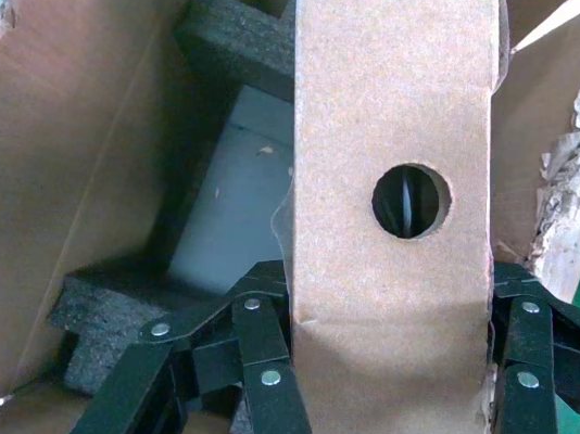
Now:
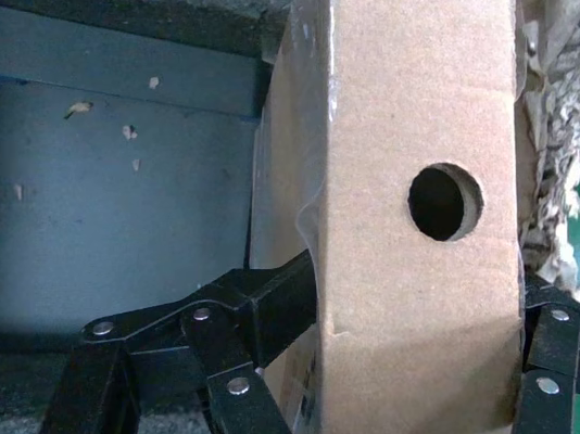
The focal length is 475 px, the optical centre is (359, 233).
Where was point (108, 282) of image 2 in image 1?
[250, 267]
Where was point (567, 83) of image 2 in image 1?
[557, 187]
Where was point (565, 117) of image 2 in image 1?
[552, 203]
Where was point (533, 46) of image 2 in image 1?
[546, 165]
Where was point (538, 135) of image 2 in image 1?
[539, 211]
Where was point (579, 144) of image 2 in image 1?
[557, 219]
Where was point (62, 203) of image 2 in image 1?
[239, 207]
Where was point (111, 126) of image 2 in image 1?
[283, 165]
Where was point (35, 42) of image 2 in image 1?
[256, 107]
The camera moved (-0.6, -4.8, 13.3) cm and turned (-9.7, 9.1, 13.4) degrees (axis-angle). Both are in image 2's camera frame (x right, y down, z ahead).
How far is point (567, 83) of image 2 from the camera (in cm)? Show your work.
Match in image 1: (557, 187)
Lens distortion: small
With the camera's turn undone = (557, 187) rotated by (9.7, -9.1, -13.4) degrees = (455, 73)
Shift in x = 455 - 567 = -112 px
Pixels from centre = 455 - 359 = 96 px
Depth = (focal length * move right - pixels from centre * move ahead) / shift = (475 * (-0.6) - 96 * 13.3) / (-112) = (-285 - 1276.8) / (-112) = -1561.8 / (-112) = 13.9 cm
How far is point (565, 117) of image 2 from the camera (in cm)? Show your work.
Match in image 1: (552, 203)
Lens distortion: small
With the camera's turn undone = (552, 203) rotated by (9.7, -9.1, -13.4) degrees = (453, 90)
Shift in x = 453 - 565 = -112 px
Pixels from centre = 453 - 359 = 94 px
Depth = (focal length * move right - pixels from centre * move ahead) / shift = (475 * (-0.6) - 94 * 13.3) / (-112) = (-285 - 1250.2) / (-112) = -1535.2 / (-112) = 13.7 cm
